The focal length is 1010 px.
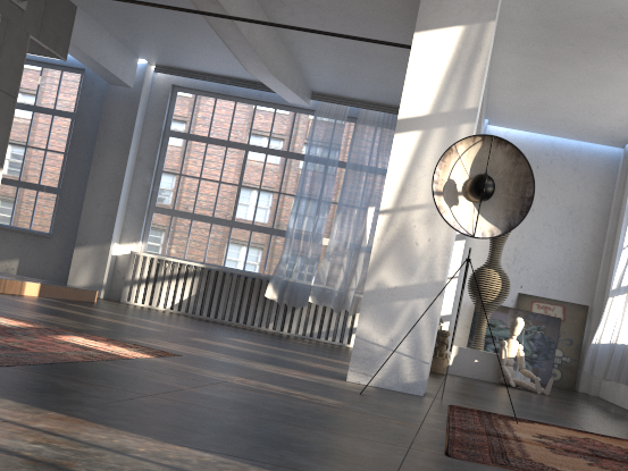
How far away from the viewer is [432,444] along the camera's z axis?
4328 millimetres

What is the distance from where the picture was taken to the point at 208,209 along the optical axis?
16999 mm

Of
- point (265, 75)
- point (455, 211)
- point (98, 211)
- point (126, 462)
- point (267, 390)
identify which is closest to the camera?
point (126, 462)

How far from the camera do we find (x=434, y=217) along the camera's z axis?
7.54 m

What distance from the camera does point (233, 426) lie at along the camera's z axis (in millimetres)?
3725

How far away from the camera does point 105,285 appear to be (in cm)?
1690

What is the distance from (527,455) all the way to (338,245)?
38.6 feet

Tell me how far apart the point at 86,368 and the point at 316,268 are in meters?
11.2

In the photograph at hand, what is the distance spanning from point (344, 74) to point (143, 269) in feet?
15.4

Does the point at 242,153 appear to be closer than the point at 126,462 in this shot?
No

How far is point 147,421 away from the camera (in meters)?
3.43

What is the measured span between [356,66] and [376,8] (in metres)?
2.83

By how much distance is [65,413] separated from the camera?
129 inches

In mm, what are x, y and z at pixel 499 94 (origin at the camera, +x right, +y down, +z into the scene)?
(2622, -1992, 14241)

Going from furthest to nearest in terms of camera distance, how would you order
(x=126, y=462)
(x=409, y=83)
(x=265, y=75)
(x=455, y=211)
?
(x=265, y=75), (x=409, y=83), (x=455, y=211), (x=126, y=462)

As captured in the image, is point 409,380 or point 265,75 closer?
point 409,380

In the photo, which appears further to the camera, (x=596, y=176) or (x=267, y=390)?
(x=596, y=176)

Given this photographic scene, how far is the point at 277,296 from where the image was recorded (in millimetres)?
15866

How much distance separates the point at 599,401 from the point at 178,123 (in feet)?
27.5

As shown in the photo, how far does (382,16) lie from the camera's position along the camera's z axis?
1181cm

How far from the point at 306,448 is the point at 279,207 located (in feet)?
44.0

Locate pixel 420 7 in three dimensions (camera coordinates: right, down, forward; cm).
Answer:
(81, -173, 772)

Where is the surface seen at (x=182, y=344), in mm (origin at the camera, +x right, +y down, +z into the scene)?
(-1065, 888, 8228)
